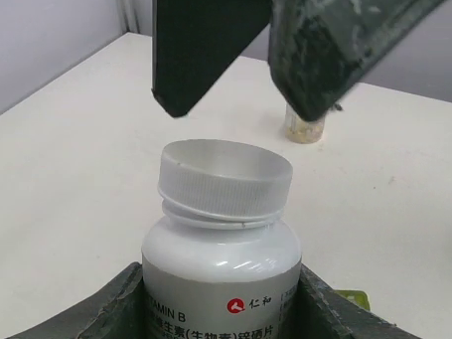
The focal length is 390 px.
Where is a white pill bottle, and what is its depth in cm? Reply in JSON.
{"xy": [223, 255], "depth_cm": 10.5}
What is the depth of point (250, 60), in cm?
64.3
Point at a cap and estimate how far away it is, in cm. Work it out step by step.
Position in the image: (214, 179)
Endpoints: (160, 171), (288, 189)
Span in pixels = sqrt((288 - 160)^2 + (189 - 171)^2) = 129 px
Physical span: about 3.6 cm
Depth = focal length * physical span / span in pixels = 390 * 3.6 / 129 = 10.9 cm
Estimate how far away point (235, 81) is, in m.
0.602
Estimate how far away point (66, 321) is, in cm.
8.9
